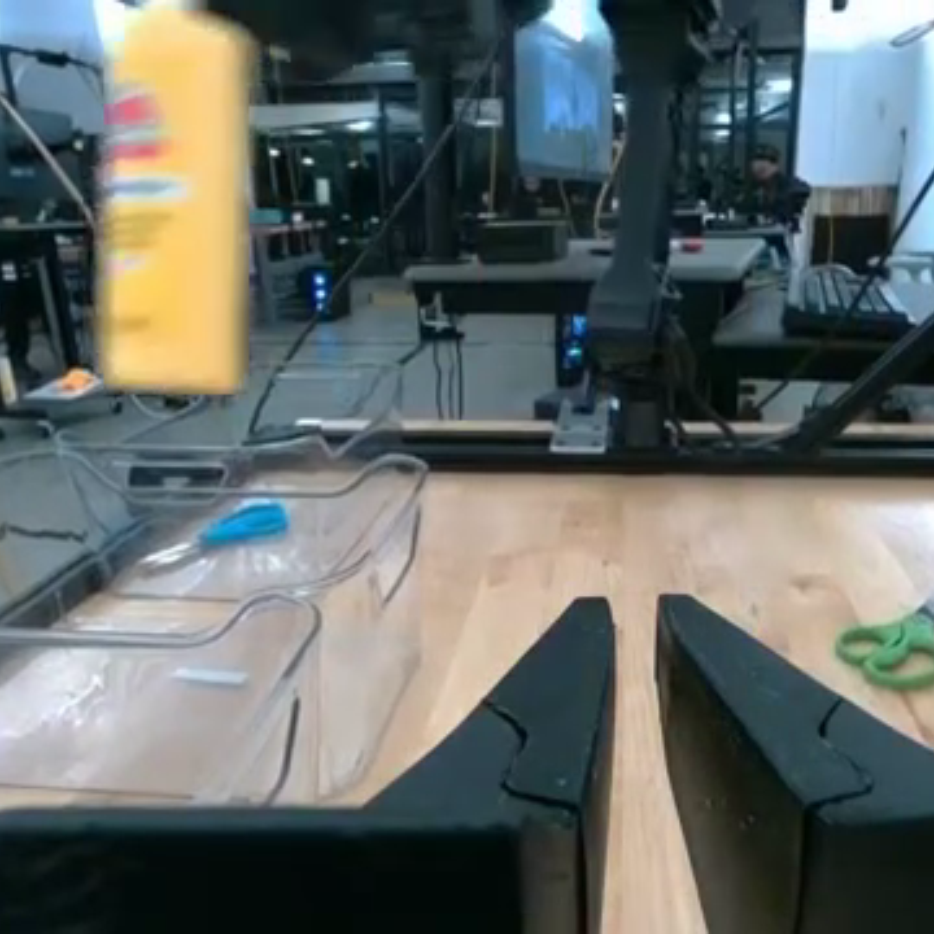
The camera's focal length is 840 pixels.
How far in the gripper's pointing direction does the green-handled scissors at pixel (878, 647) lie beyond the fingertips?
approx. 309 mm
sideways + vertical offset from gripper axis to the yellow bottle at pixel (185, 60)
left: 141 mm / up: 93 mm
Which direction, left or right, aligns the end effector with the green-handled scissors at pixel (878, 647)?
right
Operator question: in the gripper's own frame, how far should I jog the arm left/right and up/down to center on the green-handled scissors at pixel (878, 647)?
right: 173 mm / down: 193 mm
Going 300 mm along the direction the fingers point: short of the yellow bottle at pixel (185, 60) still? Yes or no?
no
